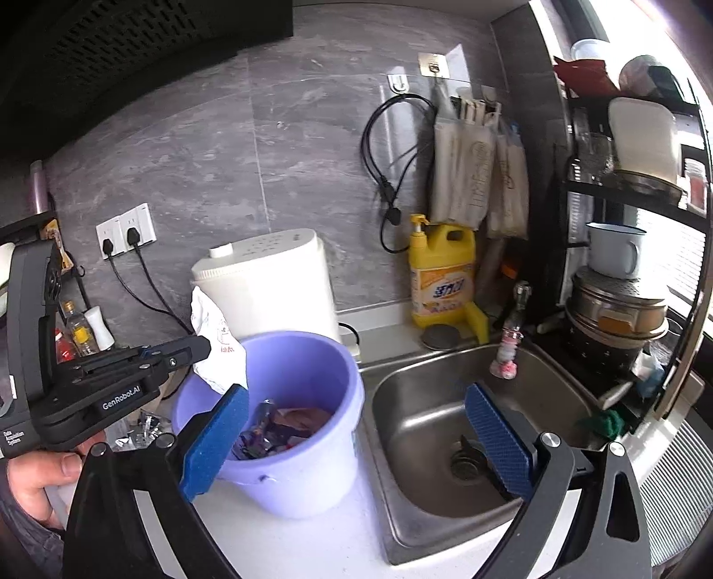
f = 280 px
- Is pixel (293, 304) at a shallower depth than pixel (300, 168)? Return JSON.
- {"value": true}
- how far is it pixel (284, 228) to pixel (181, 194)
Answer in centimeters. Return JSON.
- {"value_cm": 23.9}
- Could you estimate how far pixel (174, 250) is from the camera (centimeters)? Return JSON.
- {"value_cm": 48.1}
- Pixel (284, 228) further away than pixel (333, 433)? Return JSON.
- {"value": true}
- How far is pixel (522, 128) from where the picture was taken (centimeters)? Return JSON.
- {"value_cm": 44.0}
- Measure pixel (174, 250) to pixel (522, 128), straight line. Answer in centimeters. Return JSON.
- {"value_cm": 82.0}
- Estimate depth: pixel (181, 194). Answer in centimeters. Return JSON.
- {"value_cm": 43.8}
